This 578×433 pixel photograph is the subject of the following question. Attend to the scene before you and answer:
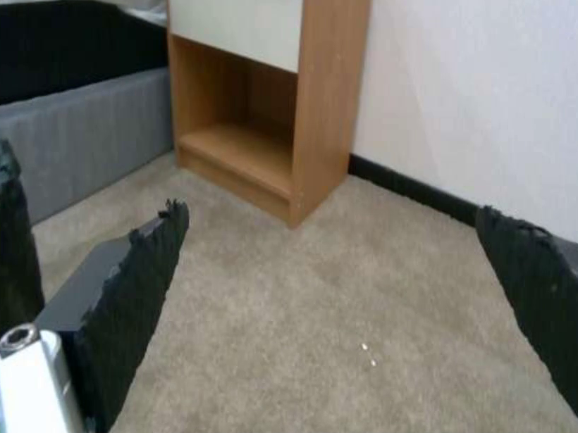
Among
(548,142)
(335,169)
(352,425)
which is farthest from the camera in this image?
(335,169)

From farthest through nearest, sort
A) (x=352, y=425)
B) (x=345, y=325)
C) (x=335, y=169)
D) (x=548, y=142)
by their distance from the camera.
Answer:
(x=335, y=169)
(x=548, y=142)
(x=345, y=325)
(x=352, y=425)

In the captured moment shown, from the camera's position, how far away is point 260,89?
44.84 inches

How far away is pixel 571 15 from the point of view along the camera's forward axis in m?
0.66

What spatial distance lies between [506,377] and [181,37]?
90.0 cm

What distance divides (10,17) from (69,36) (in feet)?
0.35

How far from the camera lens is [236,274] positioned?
2.310 feet

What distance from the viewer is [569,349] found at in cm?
8.0

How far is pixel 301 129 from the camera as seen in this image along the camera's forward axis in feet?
2.45

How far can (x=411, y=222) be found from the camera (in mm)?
892

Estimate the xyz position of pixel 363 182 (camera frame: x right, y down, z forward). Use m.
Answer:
(0.224, -0.076, 1.025)

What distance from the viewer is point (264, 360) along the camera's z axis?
56.4cm

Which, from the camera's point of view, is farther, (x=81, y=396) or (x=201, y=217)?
(x=201, y=217)

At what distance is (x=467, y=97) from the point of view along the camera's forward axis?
0.82 meters

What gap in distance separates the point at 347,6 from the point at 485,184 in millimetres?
479

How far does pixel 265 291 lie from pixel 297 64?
1.136ft

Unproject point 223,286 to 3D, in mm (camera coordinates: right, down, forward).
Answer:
(-127, 102, 675)

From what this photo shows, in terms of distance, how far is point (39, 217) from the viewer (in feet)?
2.49

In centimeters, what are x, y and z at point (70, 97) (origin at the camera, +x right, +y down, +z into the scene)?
(-47.6, -19.6, 77.4)

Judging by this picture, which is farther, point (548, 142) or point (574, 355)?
point (548, 142)

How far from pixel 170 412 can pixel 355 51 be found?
73.5 cm

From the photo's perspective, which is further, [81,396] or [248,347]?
[248,347]

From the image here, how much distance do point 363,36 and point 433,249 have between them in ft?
1.48
